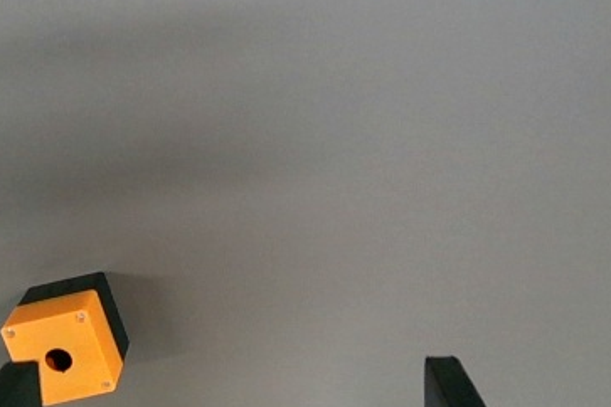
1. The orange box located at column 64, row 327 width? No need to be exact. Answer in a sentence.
The orange box located at column 64, row 327 is roughly 9 centimetres across.
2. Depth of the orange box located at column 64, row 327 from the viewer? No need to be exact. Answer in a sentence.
Relative to the camera, the orange box located at column 64, row 327 sits at a depth of 51 centimetres.
